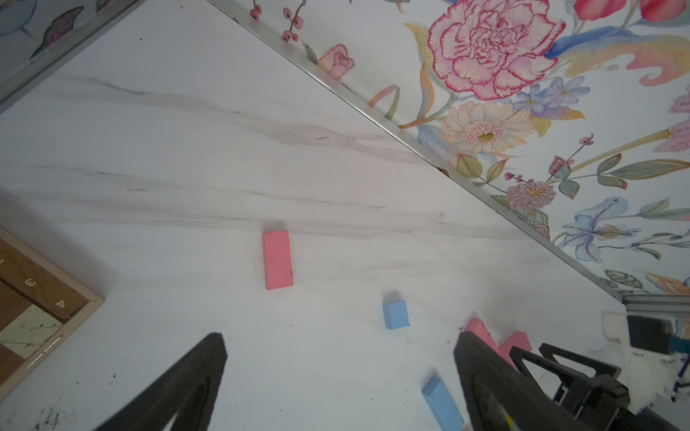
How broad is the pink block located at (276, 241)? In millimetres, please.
Just about 29 mm.
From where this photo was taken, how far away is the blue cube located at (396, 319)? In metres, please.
Roughly 0.314 m from the viewpoint.
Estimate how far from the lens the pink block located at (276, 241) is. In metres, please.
The camera is 0.276 m from the pink block located at (276, 241).
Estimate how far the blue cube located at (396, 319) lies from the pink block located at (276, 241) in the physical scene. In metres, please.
Estimated: 0.180 m.
